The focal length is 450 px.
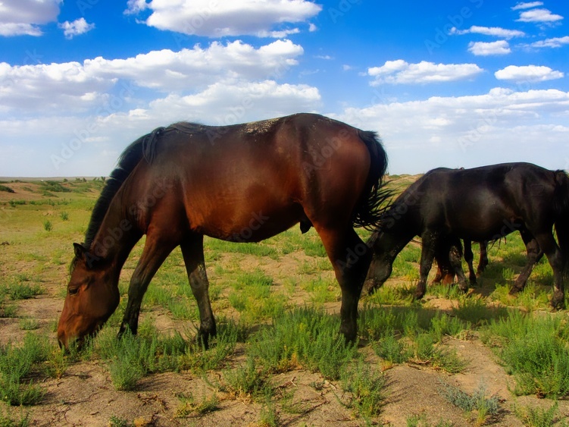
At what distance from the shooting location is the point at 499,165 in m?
6.98

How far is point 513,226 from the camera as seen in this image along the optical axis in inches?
270

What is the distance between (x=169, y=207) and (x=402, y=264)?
641 centimetres

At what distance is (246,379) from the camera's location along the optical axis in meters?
3.45

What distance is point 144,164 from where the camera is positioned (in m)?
4.50

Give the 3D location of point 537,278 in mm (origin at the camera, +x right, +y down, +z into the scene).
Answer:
(4558, 1173, 7990)

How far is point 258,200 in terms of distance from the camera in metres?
4.14

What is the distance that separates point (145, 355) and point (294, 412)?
1494 mm

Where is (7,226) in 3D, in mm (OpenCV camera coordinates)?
(-9693, 450, 15961)

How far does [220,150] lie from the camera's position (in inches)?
170

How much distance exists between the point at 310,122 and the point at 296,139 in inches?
10.0

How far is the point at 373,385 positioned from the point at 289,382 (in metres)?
0.66

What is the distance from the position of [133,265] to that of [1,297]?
11.7 ft

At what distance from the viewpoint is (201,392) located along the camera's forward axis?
3475mm

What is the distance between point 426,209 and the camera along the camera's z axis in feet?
23.8

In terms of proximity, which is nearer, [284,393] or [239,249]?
[284,393]

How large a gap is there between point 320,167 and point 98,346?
2683mm

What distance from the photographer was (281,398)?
3.34m

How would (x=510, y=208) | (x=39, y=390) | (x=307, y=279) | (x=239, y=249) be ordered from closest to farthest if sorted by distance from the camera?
(x=39, y=390) → (x=510, y=208) → (x=307, y=279) → (x=239, y=249)

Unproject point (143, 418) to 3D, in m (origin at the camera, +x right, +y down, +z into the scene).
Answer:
(-0.95, 1.38, 3.04)

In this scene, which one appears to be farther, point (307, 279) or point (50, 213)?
point (50, 213)

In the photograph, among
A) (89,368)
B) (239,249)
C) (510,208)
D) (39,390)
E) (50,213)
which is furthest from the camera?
(50,213)

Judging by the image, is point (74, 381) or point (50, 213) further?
point (50, 213)
